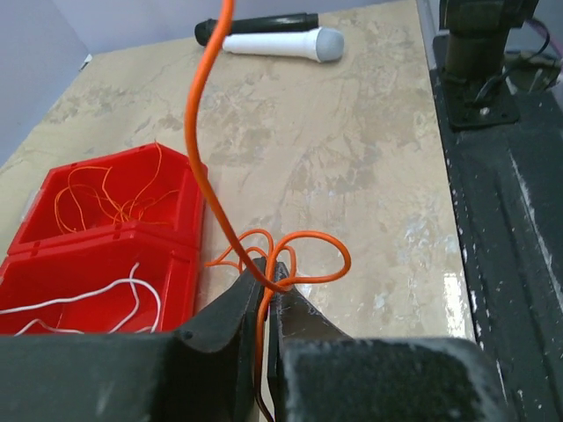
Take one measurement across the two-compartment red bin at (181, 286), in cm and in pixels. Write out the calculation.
True size ≈ 18.5 cm
Edges: (13, 239), (201, 236)
Size in pixels = √((201 − 13)² + (239 − 236)²) = 188 px
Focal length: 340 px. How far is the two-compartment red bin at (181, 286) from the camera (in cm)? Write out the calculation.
Depth = focal length × true size ÷ size in pixels = 340 × 18.5 ÷ 188 = 33.5 cm
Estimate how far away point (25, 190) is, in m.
0.527
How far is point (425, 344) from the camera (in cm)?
3.3
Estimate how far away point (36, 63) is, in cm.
69.2
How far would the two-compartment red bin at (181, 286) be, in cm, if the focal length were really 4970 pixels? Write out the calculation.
Depth = focal length × true size ÷ size in pixels = 4970 × 18.5 ÷ 188 = 489.1 cm
